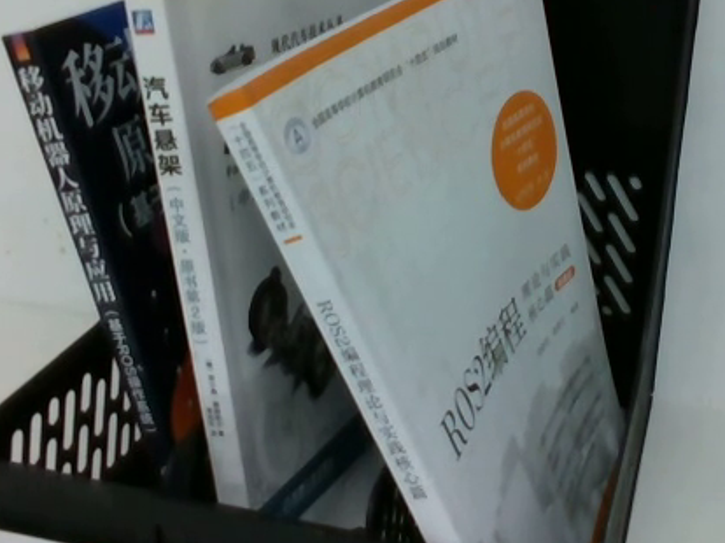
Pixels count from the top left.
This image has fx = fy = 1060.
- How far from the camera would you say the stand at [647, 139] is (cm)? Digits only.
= 52.7
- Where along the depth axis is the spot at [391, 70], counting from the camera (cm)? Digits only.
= 37.8
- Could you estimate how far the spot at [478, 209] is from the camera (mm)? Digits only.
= 425
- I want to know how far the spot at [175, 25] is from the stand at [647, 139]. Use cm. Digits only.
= 26.4
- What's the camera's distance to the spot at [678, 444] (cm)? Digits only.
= 58.0
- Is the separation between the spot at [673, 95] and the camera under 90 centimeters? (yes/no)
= yes
